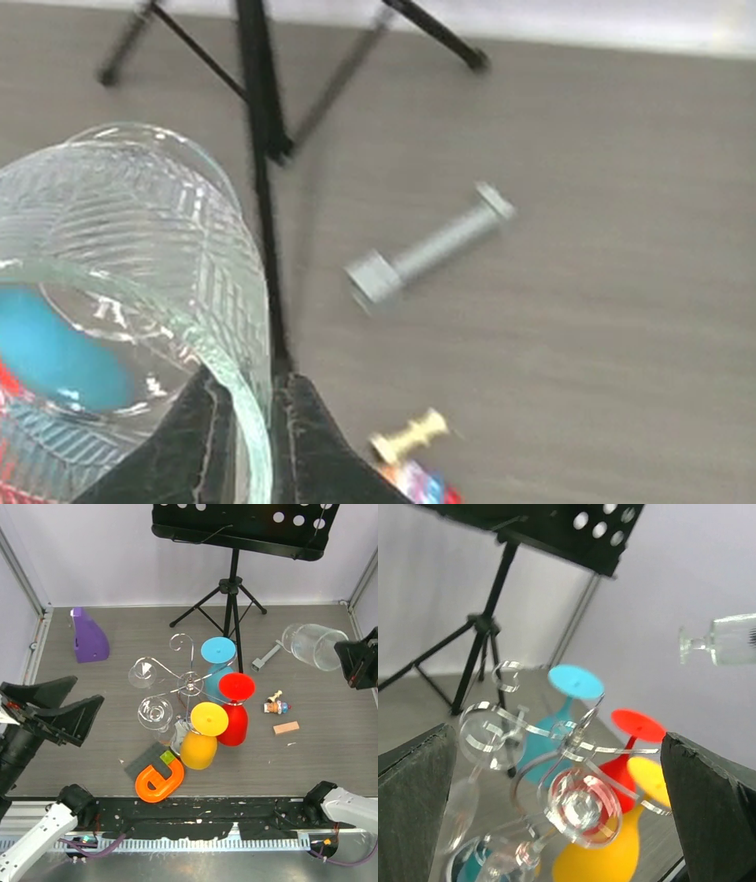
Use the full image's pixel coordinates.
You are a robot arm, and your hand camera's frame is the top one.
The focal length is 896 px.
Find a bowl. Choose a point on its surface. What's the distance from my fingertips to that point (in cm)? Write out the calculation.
Where the fingertips would meet: pixel (252, 385), depth ≈ 14.9 cm
Bowl: pixel (31, 333), depth ≈ 17.8 cm
Ahead = object depth - fingertip depth = 17.8 - 14.9 = 2.9 cm
Right of the fingertips ≈ -4.4 cm
Down from the fingertips ≈ -0.7 cm
Distance = sqrt(ahead^2 + right^2 + down^2) = sqrt(2.9^2 + (-4.4)^2 + (-0.7)^2) = 5.3 cm
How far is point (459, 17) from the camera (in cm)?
83.8
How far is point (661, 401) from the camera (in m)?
0.635
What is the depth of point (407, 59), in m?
0.817
